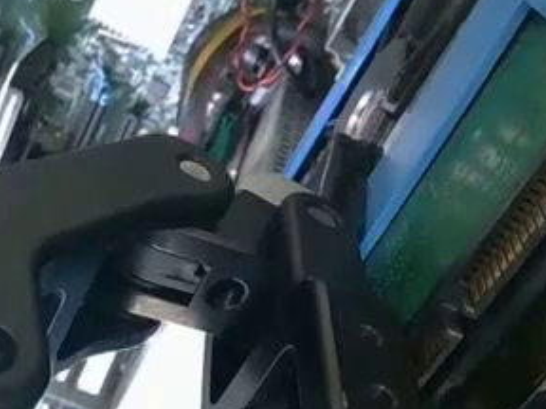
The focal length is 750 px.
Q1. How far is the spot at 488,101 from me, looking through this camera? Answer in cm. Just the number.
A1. 11.7

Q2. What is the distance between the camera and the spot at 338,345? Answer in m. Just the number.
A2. 0.085

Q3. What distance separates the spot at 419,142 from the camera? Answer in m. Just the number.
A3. 0.130

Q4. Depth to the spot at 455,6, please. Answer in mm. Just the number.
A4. 149

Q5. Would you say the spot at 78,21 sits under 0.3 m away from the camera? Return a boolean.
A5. false

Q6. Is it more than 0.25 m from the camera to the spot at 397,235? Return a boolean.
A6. false

